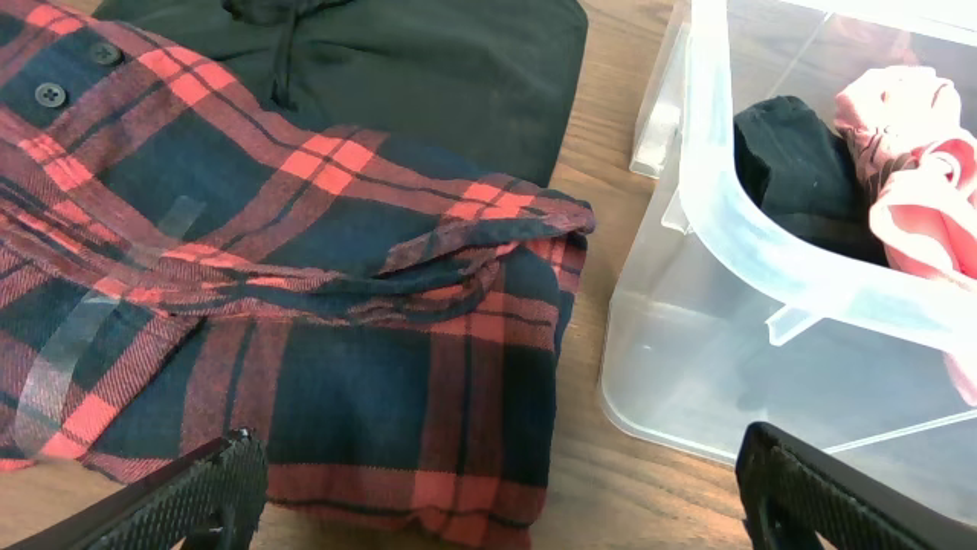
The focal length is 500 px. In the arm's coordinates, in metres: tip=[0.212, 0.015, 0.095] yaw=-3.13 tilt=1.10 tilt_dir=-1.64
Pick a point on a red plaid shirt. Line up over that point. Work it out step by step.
Red plaid shirt: pixel (306, 275)
Where the gripper would land: (447, 533)
Offset right in the image ~ -0.060 m
Offset up in the image ~ 0.082 m
Image right, in the arm's axes = (cos(yaw), sin(yaw)) = (cos(-3.13), sin(-3.13)) = (-1.000, -0.012)
Image up, in the arm's axes = (-sin(yaw), cos(yaw)) = (0.012, -1.000)
Move = offset right * image right + offset up * image up = -0.060 * (-1.000, -0.012) + 0.082 * (0.012, -1.000) = (0.061, -0.081) m
Goal = tip + move = (0.212, 0.015) + (0.061, -0.081) = (0.273, -0.066) m
Length of the move = sqrt(0.061**2 + (-0.081)**2) = 0.101 m
Lined up to begin with (within 0.02 m)? 0.101 >= 0.02, so no
